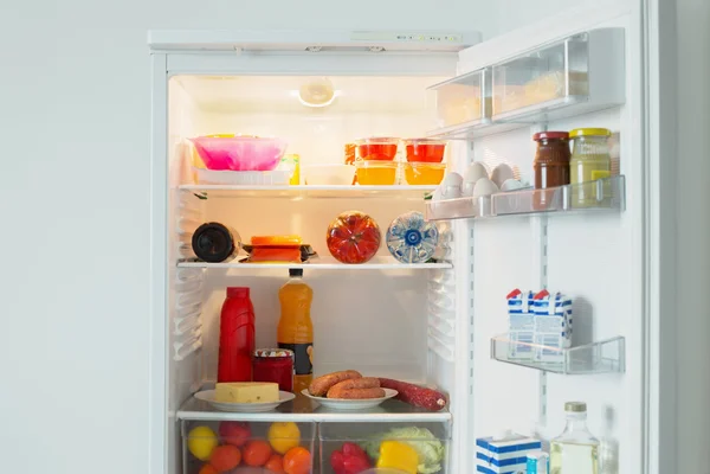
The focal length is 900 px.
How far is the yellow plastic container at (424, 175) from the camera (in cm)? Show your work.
Opposite edges: (403, 172), (445, 173)
Actual size ≈ 11.6 cm
Apparent size = √((445 − 403)² + (173 − 172)²) = 42 px
Depth = focal length × actual size / apparent size = 900 × 11.6 / 42 = 248.6 cm
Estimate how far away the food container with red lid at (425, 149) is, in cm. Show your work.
Opposite edges: (405, 149), (445, 151)
Actual size ≈ 11.2 cm
Apparent size = √((445 − 405)² + (151 − 149)²) = 40 px
Depth = focal length × actual size / apparent size = 900 × 11.2 / 40 = 252.0 cm
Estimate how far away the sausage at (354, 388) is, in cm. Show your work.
Opposite edges: (326, 393), (383, 393)
Actual size ≈ 15.8 cm
Apparent size = 383 − 326 = 57 px
Depth = focal length × actual size / apparent size = 900 × 15.8 / 57 = 249.5 cm
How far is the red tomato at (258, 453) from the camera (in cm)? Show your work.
Opposite edges: (242, 453), (271, 453)
Actual size ≈ 8.0 cm
Apparent size = 271 − 242 = 29 px
Depth = focal length × actual size / apparent size = 900 × 8.0 / 29 = 248.3 cm
